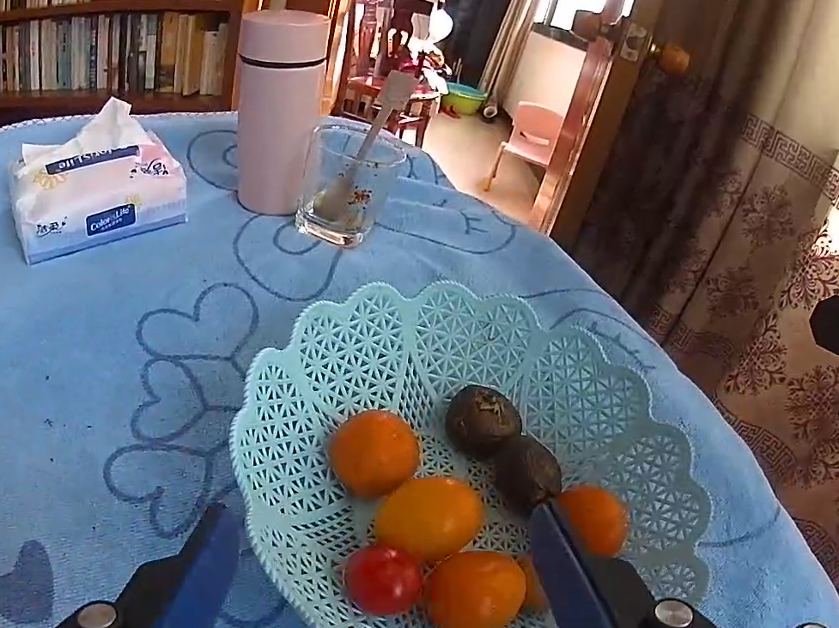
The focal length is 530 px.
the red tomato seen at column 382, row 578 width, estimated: 2.9 centimeters
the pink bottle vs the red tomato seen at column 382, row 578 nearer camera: The red tomato
